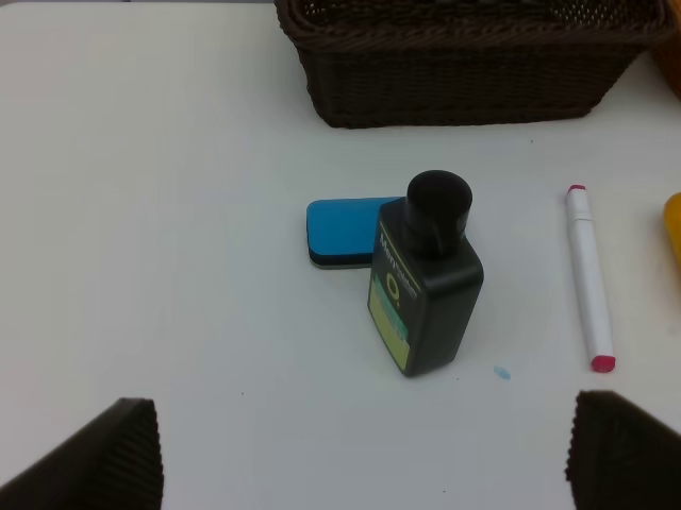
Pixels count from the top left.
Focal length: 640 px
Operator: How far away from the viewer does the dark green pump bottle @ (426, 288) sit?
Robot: around 0.322 metres
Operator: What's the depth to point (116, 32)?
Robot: around 0.577 metres
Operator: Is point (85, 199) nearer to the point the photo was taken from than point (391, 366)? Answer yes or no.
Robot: no
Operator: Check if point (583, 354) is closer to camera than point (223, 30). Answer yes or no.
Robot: yes
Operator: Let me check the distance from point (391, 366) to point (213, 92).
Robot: around 0.282 metres
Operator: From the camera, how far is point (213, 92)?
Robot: around 0.540 metres
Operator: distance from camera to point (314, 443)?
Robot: around 0.374 metres
